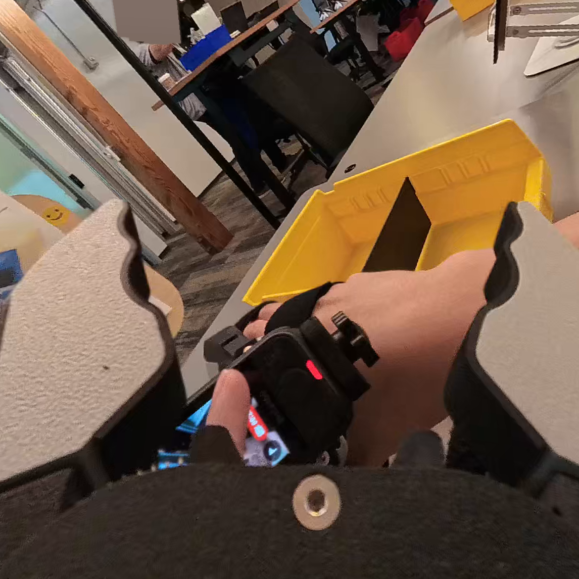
viewer distance to the black divider at [399, 231] - 0.45 m
the yellow bin at [467, 178] distance to camera - 0.44 m
distance the black divider at [399, 231] to the yellow bin at [467, 178] - 0.10 m
camera proximity pixel [261, 139] vs the lit screen at [273, 451] - the lit screen at [273, 451]
lens-to-pixel [418, 288] distance - 0.20 m
pixel [247, 334] distance from lens - 0.25 m
the lit screen at [273, 451] to pixel [300, 346] straight line - 0.03 m
